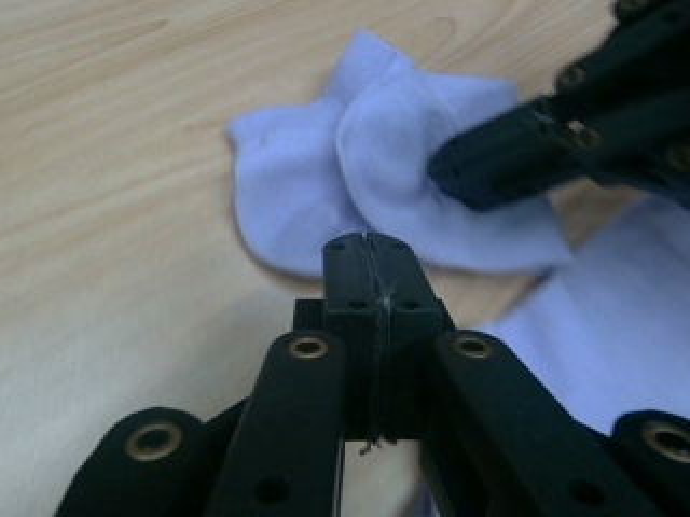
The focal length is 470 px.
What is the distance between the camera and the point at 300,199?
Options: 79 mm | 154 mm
154 mm
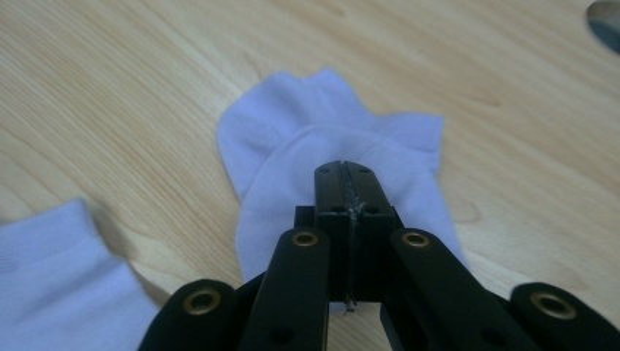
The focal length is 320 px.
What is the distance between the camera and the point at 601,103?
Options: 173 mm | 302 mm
173 mm
